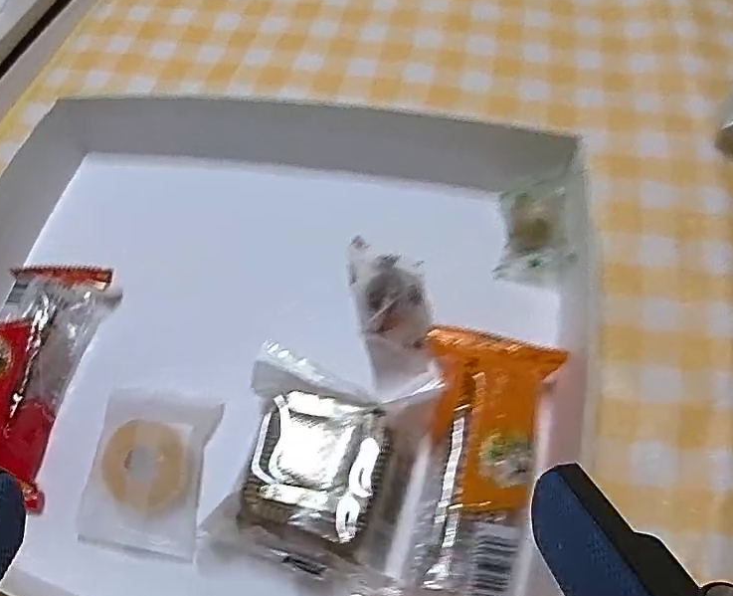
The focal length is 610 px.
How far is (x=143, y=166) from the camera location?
0.36m

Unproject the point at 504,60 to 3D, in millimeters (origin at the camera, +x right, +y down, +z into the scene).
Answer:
(98, -160, 391)

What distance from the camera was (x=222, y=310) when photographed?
0.30m

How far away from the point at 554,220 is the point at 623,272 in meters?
0.05

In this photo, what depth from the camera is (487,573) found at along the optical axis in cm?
20.7

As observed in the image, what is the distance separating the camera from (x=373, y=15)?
42.3 cm

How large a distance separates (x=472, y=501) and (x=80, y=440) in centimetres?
18.6

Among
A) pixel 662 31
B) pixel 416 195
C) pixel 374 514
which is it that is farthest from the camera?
pixel 662 31

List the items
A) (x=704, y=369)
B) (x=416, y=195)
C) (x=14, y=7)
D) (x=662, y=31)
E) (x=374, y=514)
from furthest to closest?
(x=14, y=7), (x=662, y=31), (x=416, y=195), (x=704, y=369), (x=374, y=514)

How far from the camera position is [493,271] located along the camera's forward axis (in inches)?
11.95

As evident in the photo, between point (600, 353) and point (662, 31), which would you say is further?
point (662, 31)

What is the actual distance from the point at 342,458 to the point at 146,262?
0.17m

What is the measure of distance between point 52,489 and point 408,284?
0.20 m

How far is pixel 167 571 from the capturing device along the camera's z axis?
0.24 meters

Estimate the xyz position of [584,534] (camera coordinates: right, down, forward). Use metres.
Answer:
(0.036, 0.038, 0.091)

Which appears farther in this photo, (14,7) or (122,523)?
(14,7)

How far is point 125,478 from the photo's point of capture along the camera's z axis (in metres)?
0.25

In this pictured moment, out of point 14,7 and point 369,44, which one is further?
point 14,7

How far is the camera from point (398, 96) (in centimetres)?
38.1

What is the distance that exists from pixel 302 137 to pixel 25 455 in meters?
0.22

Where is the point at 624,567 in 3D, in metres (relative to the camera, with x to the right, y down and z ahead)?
(0.039, 0.038, 0.078)

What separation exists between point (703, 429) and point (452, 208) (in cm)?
17.1

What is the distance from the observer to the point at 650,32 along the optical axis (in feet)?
1.26
